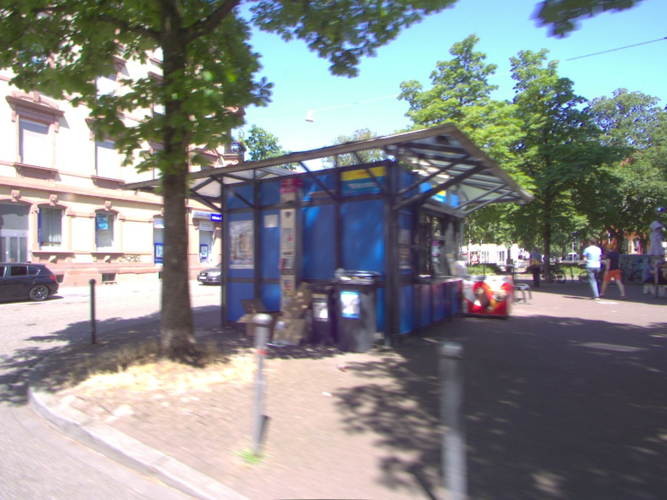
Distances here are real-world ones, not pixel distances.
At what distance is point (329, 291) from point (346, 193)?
1570 mm

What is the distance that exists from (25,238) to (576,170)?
81.8 feet

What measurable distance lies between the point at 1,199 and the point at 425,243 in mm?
19189

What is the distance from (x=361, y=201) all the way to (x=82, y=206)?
764 inches

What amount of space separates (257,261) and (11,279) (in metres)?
11.8

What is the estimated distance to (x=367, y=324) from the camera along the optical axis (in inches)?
221

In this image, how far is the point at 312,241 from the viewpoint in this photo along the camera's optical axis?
22.5ft

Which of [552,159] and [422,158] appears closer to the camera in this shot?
[422,158]

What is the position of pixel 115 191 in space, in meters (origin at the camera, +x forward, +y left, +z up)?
(21.93, 11.84, 3.08)

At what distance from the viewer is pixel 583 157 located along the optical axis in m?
18.5

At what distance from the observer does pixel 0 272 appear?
14603mm

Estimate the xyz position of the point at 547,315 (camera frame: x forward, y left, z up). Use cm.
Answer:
(962, -496, -145)

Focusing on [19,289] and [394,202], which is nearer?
[394,202]

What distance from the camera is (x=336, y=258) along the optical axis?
647 cm

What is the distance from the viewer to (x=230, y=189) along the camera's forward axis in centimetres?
683

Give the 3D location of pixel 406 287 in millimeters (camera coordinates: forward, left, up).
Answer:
(6514, -1149, -579)

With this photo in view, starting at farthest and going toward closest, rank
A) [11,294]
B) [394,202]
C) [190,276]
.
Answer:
[11,294]
[394,202]
[190,276]

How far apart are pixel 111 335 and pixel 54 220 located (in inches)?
644

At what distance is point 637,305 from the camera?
38.4 feet

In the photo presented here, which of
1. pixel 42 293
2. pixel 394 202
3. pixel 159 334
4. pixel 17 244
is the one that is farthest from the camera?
pixel 17 244

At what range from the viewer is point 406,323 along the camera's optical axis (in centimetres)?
648

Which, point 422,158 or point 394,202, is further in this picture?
point 422,158

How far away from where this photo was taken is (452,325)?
8058 millimetres
